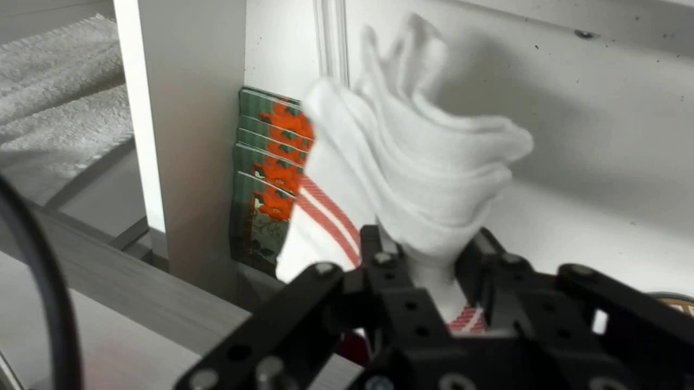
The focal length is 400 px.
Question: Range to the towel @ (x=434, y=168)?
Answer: Approximately 0.142 meters

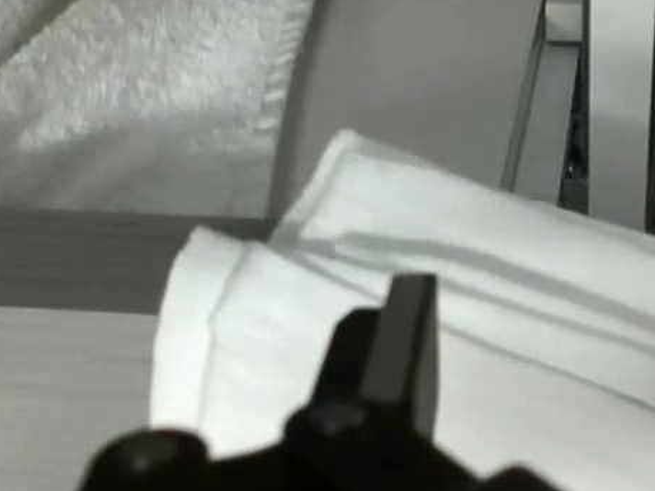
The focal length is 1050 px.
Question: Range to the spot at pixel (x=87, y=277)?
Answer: Approximately 0.268 meters

